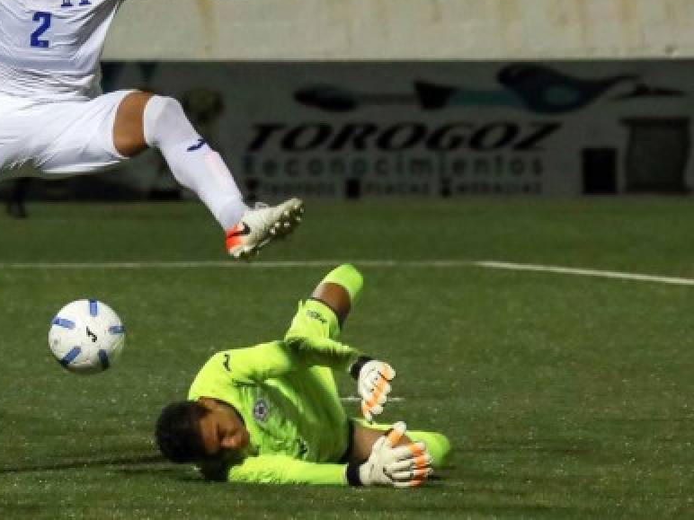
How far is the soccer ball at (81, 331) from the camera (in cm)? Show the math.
Endpoints: (47, 335), (125, 335)
Real span ≈ 31.3 cm
Apparent span = 125 - 47 = 78 px
Focal length ≈ 4760 px
Depth = focal length × real span / apparent span = 4760 × 31.3 / 78 = 1910.1 cm
